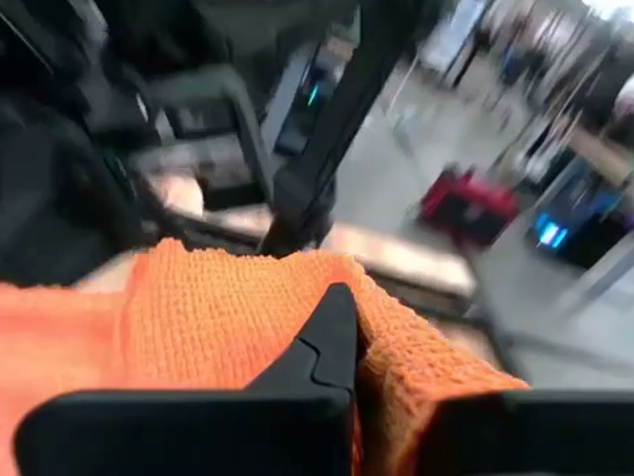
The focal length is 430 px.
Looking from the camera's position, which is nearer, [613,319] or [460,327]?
[460,327]

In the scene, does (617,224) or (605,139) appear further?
(605,139)

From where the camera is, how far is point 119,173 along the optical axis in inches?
6.32

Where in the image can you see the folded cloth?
[219, 329]

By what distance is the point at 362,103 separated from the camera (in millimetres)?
470

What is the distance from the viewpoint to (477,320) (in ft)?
2.334

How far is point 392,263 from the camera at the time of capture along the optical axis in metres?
0.765

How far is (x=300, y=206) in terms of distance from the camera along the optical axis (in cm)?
52.6

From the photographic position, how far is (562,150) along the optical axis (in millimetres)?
3629

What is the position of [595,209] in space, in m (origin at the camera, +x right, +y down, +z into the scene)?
(1.987, -0.202, 3.048)

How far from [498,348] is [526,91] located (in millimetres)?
4360

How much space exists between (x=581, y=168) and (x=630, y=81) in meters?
0.828

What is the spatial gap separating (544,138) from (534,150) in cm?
15.4

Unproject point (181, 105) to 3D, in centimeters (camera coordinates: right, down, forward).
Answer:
(-4.9, -4.8, 15.2)

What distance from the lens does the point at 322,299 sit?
9.3 centimetres

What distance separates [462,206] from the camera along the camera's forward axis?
2.605 meters

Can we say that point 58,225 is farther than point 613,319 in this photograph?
No

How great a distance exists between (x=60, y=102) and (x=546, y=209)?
148.04 inches
